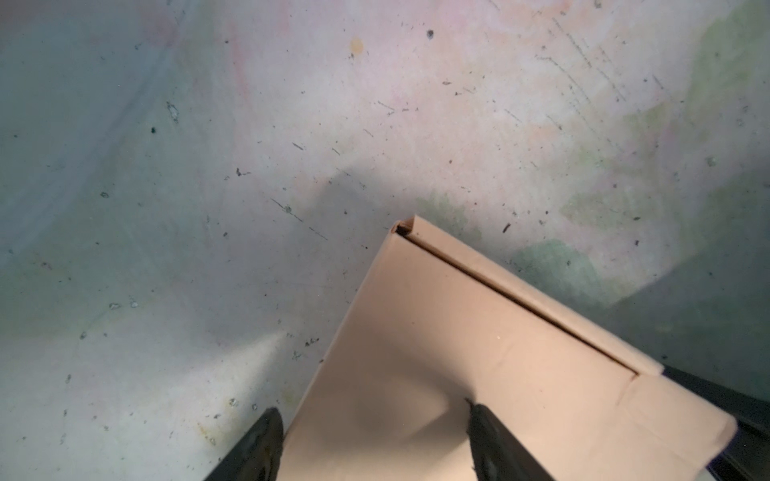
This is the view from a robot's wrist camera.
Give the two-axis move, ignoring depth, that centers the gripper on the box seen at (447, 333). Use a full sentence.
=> Move 2.4 cm to the right and 2.6 cm up to align with the box.
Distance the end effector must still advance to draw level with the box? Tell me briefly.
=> Still 0.7 cm.
